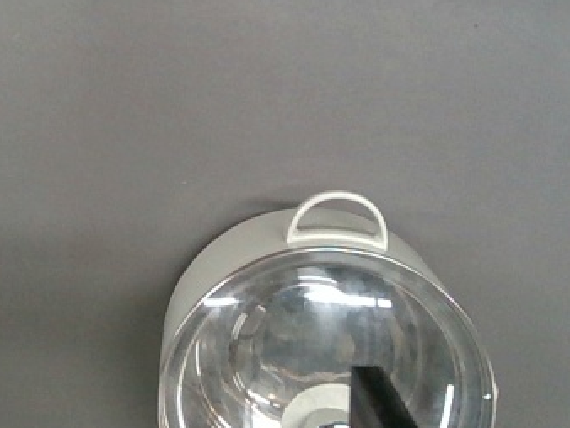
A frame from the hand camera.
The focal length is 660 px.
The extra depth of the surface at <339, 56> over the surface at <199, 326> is 9.3 cm.
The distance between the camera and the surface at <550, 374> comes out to 65.5 cm.
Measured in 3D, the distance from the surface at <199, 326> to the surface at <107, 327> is 15.7 cm.
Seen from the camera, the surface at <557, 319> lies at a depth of 64.4 cm.
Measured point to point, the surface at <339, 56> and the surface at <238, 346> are 26.7 cm apart.
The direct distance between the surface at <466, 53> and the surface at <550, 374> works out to 30.9 cm.
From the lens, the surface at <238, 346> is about 58.4 cm away.
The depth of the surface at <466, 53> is 58.0 cm.
